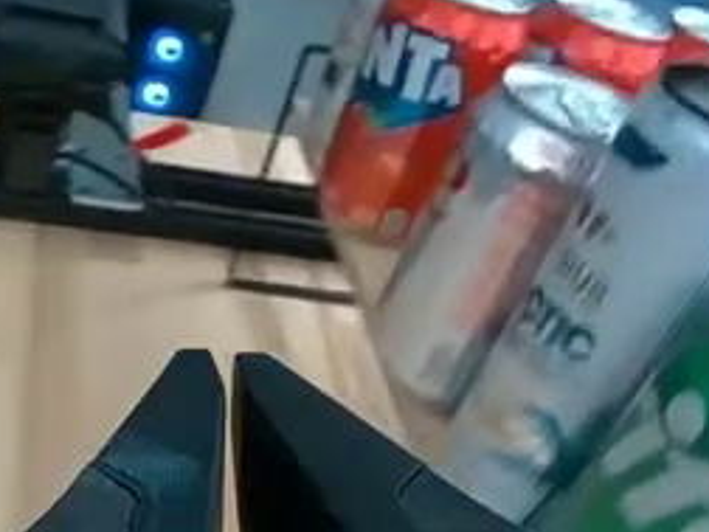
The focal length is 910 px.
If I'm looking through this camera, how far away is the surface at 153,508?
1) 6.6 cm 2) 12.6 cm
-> 1
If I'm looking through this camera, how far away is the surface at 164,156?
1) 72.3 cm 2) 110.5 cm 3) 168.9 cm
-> 1
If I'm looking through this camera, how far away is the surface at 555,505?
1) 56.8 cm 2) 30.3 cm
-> 2
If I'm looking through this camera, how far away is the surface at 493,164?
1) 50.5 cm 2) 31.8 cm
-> 2
